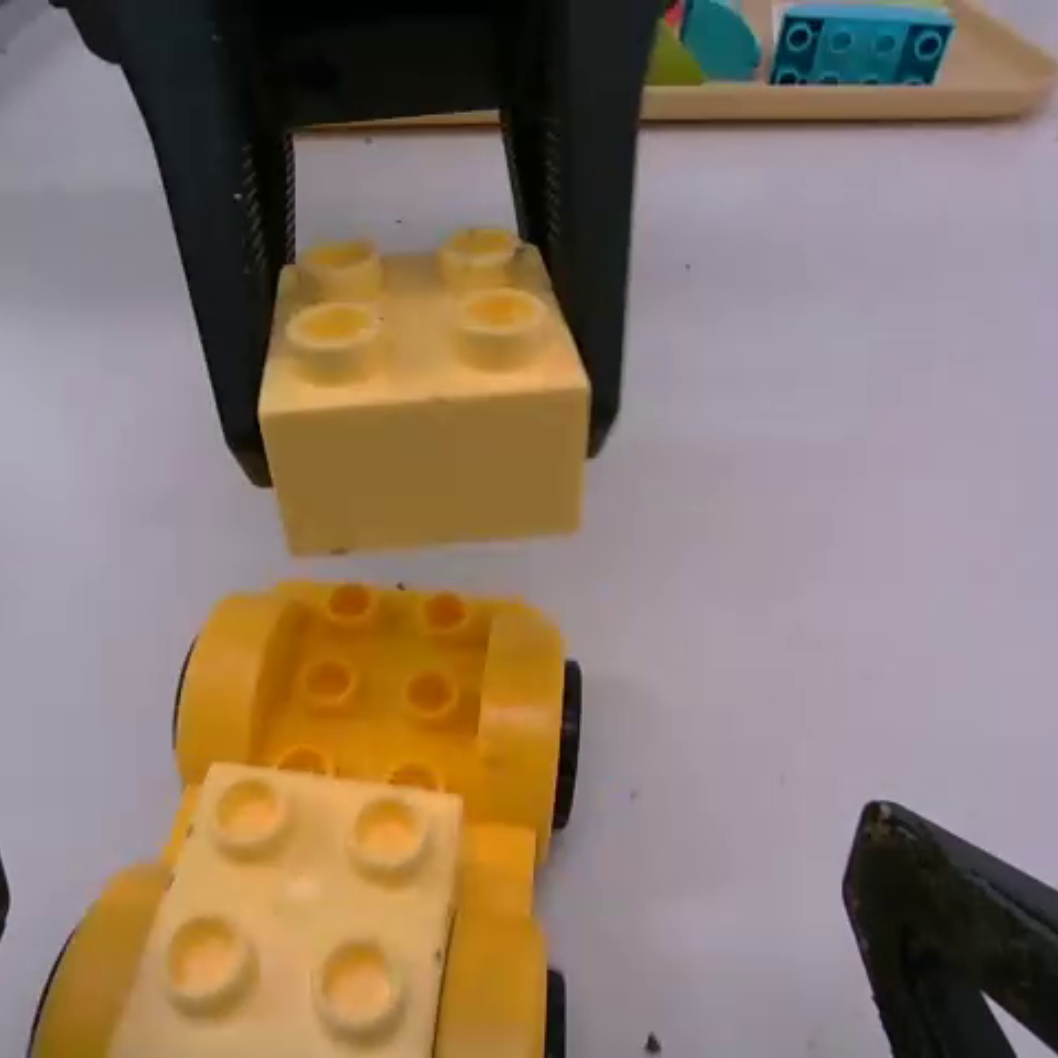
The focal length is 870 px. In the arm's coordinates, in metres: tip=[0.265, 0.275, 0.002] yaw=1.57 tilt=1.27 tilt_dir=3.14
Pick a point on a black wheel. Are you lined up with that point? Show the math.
Black wheel: at (567, 759)
Spot straight below the gripper: (427, 860)
Offset right in the image ≈ 0.020 m
Offset up in the image ≈ 0.026 m
Image right, in the arm's axes = (cos(yaw), sin(yaw)) = (cos(1.57), sin(1.57)) = (0.001, 1.000)
Image up, in the arm's axes = (-sin(yaw), cos(yaw)) = (-1.000, 0.001)
Move = offset right * image right + offset up * image up = 0.020 * (0.001, 1.000) + 0.026 * (-1.000, 0.001) = (-0.026, 0.020) m
New position = tip + move = (0.265, 0.275) + (-0.026, 0.020) = (0.239, 0.295) m
Distance to move = sqrt((-0.026)^2 + 0.020^2) = 0.033 m
Lined up (within 0.02 m)? 0.033 >= 0.02, so no
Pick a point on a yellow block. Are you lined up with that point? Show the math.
Yellow block: at (353, 682)
Spot straight below the gripper: (427, 860)
Offset right in the image ≈ -0.011 m
Offset up in the image ≈ 0.034 m
Image right, in the arm's axes = (cos(yaw), sin(yaw)) = (cos(1.57), sin(1.57)) = (0.001, 1.000)
Image up, in the arm's axes = (-sin(yaw), cos(yaw)) = (-1.000, 0.001)
Move = offset right * image right + offset up * image up = -0.011 * (0.001, 1.000) + 0.034 * (-1.000, 0.001) = (-0.034, -0.011) m
New position = tip + move = (0.265, 0.275) + (-0.034, -0.011) = (0.231, 0.264) m
Distance to move = sqrt((-0.034)^2 + (-0.011)^2) = 0.036 m
Lined up (within 0.02 m)? 0.036 >= 0.02, so no
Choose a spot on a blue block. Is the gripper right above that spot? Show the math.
Blue block: at (832, 42)
Spot straight below the gripper: (427, 860)
Offset right in the image ≈ 0.163 m
Offset up in the image ≈ 0.335 m
Image right, in the arm's axes = (cos(yaw), sin(yaw)) = (cos(1.57), sin(1.57)) = (0.001, 1.000)
Image up, in the arm's axes = (-sin(yaw), cos(yaw)) = (-1.000, 0.001)
Move = offset right * image right + offset up * image up = 0.163 * (0.001, 1.000) + 0.335 * (-1.000, 0.001) = (-0.335, 0.163) m
New position = tip + move = (0.265, 0.275) + (-0.335, 0.163) = (-0.070, 0.438) m
Distance to move = sqrt((-0.335)^2 + 0.163^2) = 0.373 m
Lined up (within 0.02 m)? 0.373 >= 0.02, so no
